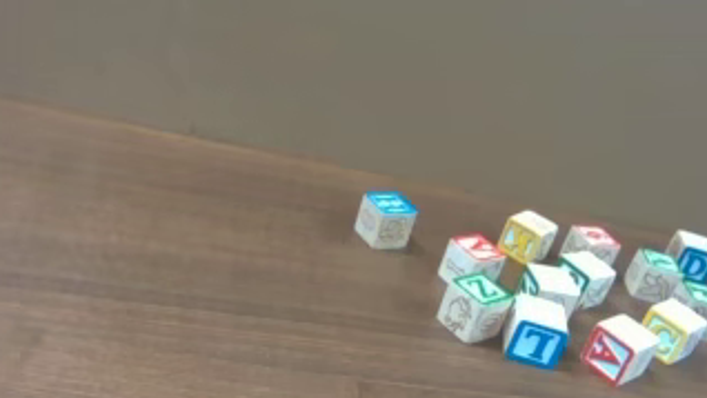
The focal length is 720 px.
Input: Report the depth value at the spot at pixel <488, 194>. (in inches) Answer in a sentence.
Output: Along the camera's viewing axis, the spot at pixel <488, 194> is 25.7 in out.
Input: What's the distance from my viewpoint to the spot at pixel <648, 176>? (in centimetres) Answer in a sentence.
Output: The camera is separated from the spot at pixel <648, 176> by 65.7 cm.
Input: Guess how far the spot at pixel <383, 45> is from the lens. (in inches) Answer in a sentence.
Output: The spot at pixel <383, 45> is at a depth of 23.1 in.
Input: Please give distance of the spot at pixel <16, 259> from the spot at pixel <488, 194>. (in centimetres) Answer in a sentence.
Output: The actual distance between the spot at pixel <16, 259> and the spot at pixel <488, 194> is close to 40.3 cm.
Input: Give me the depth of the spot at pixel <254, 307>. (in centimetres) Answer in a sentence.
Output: The distance between the lens and the spot at pixel <254, 307> is 41.2 cm.
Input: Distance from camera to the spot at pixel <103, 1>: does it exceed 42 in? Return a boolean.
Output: False
